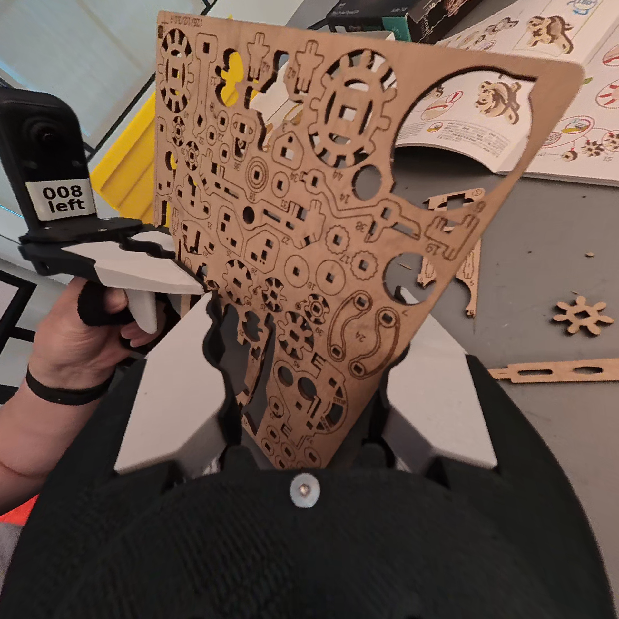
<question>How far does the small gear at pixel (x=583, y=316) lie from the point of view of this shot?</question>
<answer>Approximately 109 millimeters.</answer>
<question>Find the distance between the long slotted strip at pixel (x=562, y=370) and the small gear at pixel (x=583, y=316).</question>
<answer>Roughly 26 millimeters in a straight line.</answer>
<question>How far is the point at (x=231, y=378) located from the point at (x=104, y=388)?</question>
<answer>155 millimeters or so.</answer>
